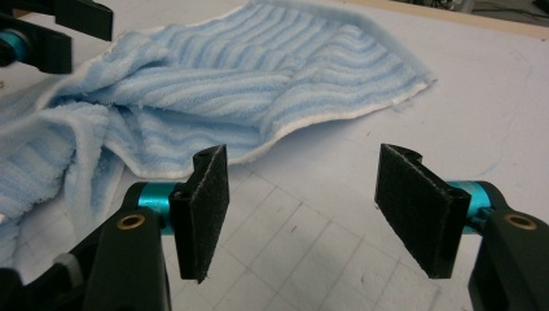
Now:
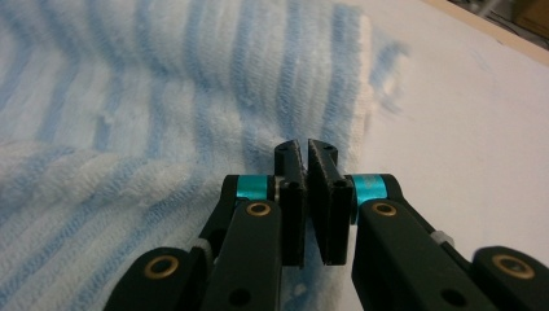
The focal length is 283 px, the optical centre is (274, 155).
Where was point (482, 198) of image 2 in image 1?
[501, 137]
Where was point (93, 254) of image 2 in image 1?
[263, 150]
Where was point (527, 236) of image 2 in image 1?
[541, 157]
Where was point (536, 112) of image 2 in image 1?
out of view
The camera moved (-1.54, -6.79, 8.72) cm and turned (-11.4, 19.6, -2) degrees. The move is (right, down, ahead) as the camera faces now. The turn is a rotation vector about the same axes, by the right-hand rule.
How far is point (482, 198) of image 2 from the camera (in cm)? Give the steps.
Match in image 1: (501, 137)
Lens distortion: small
With the camera's turn undone = (501, 137) rotated by (11.4, -19.6, 2) degrees = (377, 92)
Parallax in y = 92 − 198 = -106 px
Pixels from centre = 92 − 155 = -63 px
Depth = (focal length × move down − pixels from centre × move ahead) / parallax = (283 × (-6.79) − (-63) × 8.72) / (-106) = (-1921.57 − (-549.36)) / (-106) = -1372.21 / (-106) = 12.9 cm
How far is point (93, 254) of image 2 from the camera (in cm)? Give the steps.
Match in image 1: (263, 150)
Lens distortion: small
With the camera's turn undone = (263, 150) rotated by (11.4, -19.6, 2) degrees = (160, 87)
Parallax in y = 87 − 254 = -167 px
Pixels from centre = 87 − 155 = -68 px
Depth = (focal length × move down − pixels from centre × move ahead) / parallax = (283 × (-6.79) − (-68) × 8.72) / (-167) = (-1921.57 − (-592.96)) / (-167) = -1328.61 / (-167) = 8.0 cm
